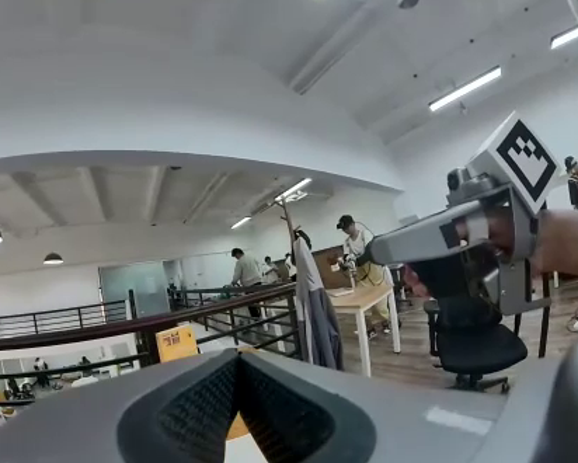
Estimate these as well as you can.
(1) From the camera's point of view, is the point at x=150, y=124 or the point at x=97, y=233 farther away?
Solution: point at x=97, y=233
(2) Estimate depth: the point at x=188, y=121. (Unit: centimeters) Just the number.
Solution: 158
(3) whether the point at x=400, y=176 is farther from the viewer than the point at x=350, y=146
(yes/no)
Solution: Yes
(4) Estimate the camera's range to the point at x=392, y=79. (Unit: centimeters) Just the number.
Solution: 300
